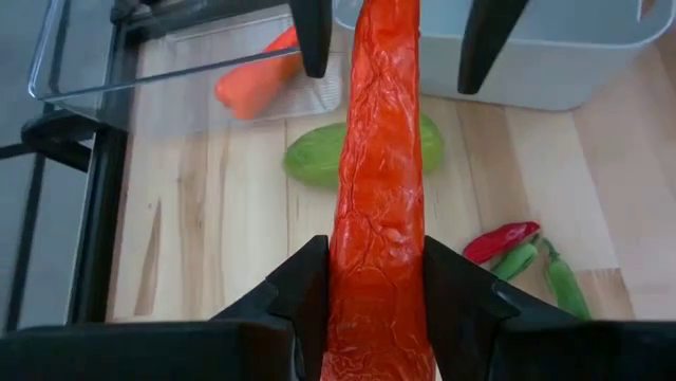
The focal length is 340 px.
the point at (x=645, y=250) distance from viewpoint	0.217 m
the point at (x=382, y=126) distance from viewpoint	0.095 m
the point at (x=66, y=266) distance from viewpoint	1.350 m
